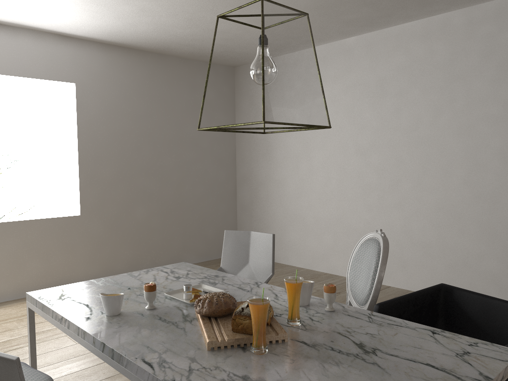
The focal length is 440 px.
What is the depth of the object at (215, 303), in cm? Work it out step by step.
Opposite edges: (194, 307), (236, 302)
True span ≈ 15.6 cm
Span in pixels = √((236 - 194)² + (307 - 302)²) = 42 px
Depth = focal length × true span / span in pixels = 440 × 15.6 / 42 = 163.4 cm
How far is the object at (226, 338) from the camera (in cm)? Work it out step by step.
Opposite edges: (201, 331), (287, 335)
True span ≈ 30.7 cm
Span in pixels = √((287 - 201)² + (335 - 331)²) = 86 px
Depth = focal length × true span / span in pixels = 440 × 30.7 / 86 = 157.1 cm
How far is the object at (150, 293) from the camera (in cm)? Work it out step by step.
Opposite edges: (149, 282), (150, 309)
True span ≈ 10.8 cm
Span in pixels = √((150 - 149)² + (309 - 282)²) = 27 px
Depth = focal length × true span / span in pixels = 440 × 10.8 / 27 = 176.0 cm
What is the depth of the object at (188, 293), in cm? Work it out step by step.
Opposite edges: (187, 283), (188, 300)
True span ≈ 7.0 cm
Span in pixels = √((188 - 187)² + (300 - 283)²) = 17 px
Depth = focal length × true span / span in pixels = 440 × 7.0 / 17 = 181.2 cm
